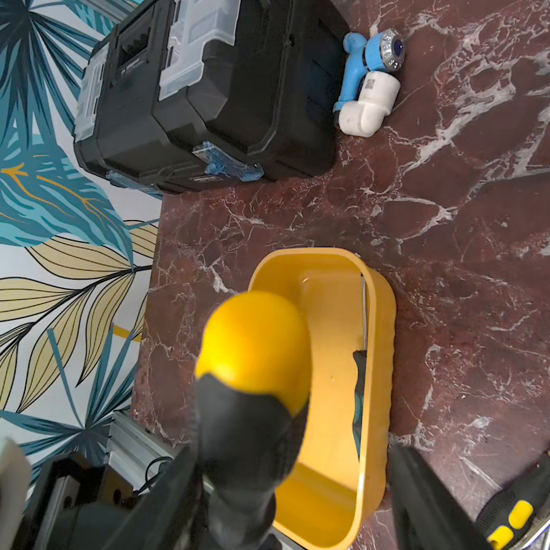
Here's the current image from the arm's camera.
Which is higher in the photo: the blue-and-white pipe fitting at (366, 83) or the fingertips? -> The blue-and-white pipe fitting at (366, 83).
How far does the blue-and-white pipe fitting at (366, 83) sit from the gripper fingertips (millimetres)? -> Approx. 368 mm.
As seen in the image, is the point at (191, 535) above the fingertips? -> No.
